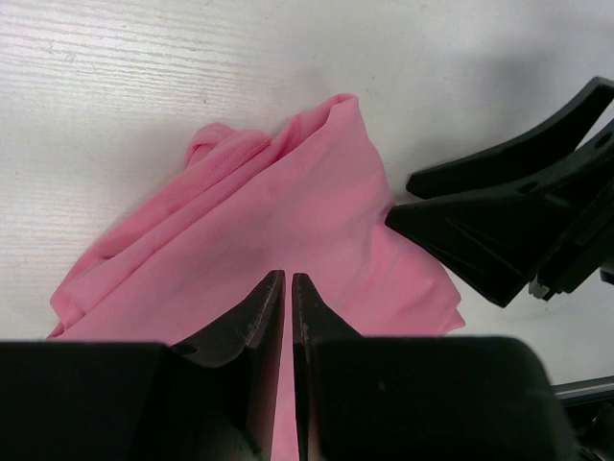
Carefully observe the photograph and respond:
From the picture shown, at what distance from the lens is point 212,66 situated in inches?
8.10

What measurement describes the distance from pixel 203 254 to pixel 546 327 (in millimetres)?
349

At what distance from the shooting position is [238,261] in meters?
0.201

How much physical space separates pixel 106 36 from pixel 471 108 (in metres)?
0.233

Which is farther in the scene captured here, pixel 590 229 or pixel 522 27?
pixel 522 27

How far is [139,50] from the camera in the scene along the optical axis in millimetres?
193

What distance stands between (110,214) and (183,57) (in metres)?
0.096

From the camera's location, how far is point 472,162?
237 mm

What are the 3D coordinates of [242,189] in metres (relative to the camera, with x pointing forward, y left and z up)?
(0.193, 0.031, 0.024)

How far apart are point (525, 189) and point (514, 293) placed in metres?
0.057

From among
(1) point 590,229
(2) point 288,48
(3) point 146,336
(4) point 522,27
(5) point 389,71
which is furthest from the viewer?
(4) point 522,27

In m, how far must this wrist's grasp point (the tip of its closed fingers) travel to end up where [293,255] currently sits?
0.066

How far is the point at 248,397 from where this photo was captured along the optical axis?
75 mm

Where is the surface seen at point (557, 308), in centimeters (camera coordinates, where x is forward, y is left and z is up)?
(36.3, -25.0, -7.1)

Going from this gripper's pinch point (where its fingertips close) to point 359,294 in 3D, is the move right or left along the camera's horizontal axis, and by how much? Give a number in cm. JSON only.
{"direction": "right", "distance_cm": 4.3}

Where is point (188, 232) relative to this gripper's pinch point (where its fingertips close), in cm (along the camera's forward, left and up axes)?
(4.0, 5.2, 1.9)

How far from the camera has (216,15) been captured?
19.9cm

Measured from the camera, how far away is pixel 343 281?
0.242 m

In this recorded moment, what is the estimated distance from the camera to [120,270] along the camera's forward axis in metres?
0.185

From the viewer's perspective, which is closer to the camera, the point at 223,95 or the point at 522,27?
the point at 223,95

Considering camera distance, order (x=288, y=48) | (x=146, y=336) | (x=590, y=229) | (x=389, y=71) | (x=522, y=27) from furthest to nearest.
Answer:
(x=522, y=27), (x=389, y=71), (x=288, y=48), (x=146, y=336), (x=590, y=229)

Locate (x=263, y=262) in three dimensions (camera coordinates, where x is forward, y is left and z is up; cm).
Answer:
(20.7, 2.2, -1.4)

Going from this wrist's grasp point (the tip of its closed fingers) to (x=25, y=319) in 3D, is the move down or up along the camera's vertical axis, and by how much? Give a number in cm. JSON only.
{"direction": "down", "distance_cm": 3.1}

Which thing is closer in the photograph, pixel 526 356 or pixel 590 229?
pixel 526 356

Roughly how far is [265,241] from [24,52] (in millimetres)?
148

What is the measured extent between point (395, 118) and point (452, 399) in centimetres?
24.2

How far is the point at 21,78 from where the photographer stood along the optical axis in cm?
18.1
